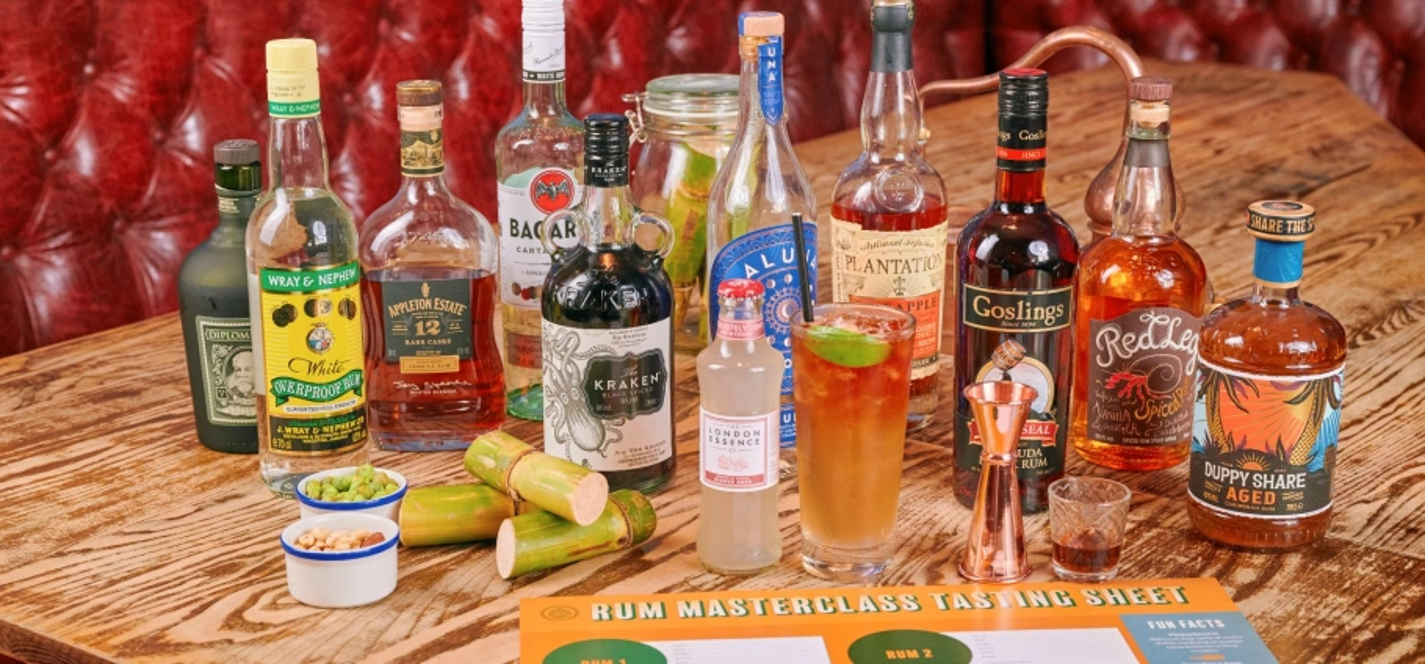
Operator: Say the depth of the glass jar. In m, please. Tell me briefly.
Robot: 1.93m, roughly.
Operator: Give me the depth of the dark green bottle @ x=223, y=309. In m, please. Tell me briefly.
Robot: Roughly 1.72m.
Operator: What's the camera depth reading for pixel x=592, y=259? In m, please. Tell me briefly.
Robot: Maybe 1.62m.
Operator: Give an estimate of the distance between the dark green bottle @ x=223, y=309 and the glass jar @ x=683, y=177. In m, please. Answer in a sentence.
Robot: That's roughly 0.41m.
